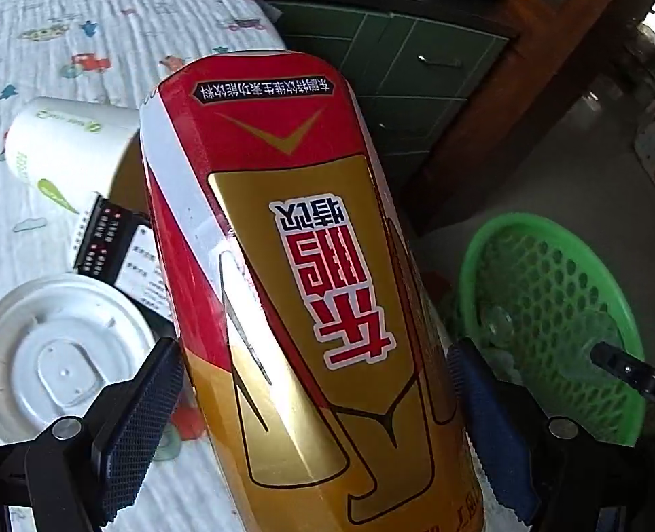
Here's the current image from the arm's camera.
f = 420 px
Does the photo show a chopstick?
no
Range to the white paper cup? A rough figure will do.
around 17 cm
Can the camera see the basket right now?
yes
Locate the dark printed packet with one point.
<123, 250>
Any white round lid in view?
yes
